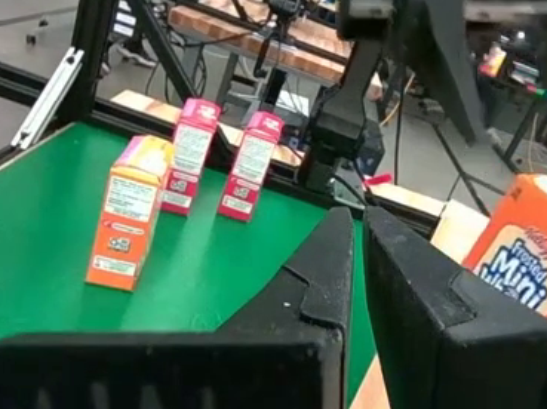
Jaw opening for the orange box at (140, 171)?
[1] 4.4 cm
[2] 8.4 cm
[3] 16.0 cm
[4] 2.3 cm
[1]
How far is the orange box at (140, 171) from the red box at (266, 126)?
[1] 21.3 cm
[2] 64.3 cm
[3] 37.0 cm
[1]
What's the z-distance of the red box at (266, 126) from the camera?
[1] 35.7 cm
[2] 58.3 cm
[2]
